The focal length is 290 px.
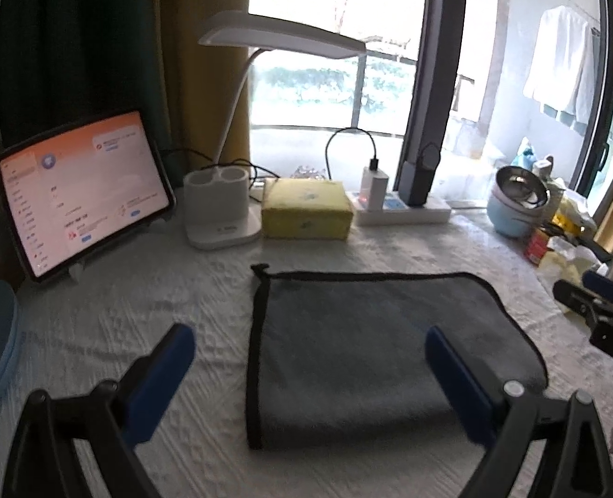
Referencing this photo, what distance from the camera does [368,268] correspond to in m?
0.358

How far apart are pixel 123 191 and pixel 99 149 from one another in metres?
0.072

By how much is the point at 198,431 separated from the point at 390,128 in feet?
2.167

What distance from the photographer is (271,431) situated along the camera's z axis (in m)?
0.170

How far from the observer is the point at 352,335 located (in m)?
0.258

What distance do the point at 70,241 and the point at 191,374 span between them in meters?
0.239

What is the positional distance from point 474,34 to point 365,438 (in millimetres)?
834

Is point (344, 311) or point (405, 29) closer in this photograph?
point (344, 311)

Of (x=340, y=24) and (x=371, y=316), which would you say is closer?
(x=371, y=316)

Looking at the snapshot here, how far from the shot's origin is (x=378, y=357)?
0.782 feet

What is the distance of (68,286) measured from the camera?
0.858ft

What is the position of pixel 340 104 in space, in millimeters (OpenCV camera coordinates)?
(72, -306, 552)

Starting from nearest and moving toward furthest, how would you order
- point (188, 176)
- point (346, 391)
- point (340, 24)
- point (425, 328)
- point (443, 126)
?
point (346, 391) → point (425, 328) → point (188, 176) → point (340, 24) → point (443, 126)

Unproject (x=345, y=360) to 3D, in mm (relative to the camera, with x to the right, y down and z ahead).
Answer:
(34, 96, 233)

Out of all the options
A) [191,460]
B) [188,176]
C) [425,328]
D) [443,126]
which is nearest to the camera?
[191,460]

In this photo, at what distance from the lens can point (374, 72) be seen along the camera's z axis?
515mm

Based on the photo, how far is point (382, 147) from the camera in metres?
0.630

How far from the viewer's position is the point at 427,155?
16.77 inches

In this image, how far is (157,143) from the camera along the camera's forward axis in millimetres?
381

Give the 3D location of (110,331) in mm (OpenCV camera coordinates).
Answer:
(-198, 83, 231)

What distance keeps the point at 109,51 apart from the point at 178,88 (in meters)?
0.135

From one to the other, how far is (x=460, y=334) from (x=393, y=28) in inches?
23.04

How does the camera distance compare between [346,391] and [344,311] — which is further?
[344,311]
